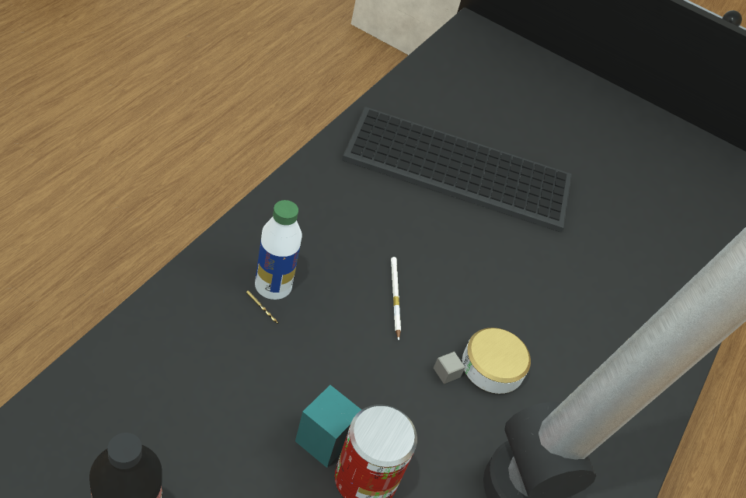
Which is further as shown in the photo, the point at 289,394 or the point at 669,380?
the point at 289,394

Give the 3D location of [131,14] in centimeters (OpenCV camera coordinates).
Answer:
(-82.9, -80.5, 296.3)

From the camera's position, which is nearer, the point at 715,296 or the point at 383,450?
the point at 715,296

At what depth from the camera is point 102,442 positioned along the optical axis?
3.181 ft

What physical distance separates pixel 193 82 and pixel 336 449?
2.038 meters

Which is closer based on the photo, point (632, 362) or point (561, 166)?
point (632, 362)

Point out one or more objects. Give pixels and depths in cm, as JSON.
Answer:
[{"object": "can", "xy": [375, 453], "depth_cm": 90.2}, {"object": "block", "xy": [325, 425], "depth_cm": 95.9}]

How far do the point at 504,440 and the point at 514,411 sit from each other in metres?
0.046

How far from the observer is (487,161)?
138.6 cm

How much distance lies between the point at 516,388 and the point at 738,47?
2.501 ft

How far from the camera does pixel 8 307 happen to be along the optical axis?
6.927 ft

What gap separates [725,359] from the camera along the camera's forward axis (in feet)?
8.028

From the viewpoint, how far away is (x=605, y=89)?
1.611 meters

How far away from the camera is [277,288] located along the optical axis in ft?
3.702

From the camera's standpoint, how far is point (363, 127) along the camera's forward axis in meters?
1.383

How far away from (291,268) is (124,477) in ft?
1.270

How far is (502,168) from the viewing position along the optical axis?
4.543 ft

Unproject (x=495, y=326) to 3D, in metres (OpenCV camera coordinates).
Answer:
(0.169, 0.106, 1.188)
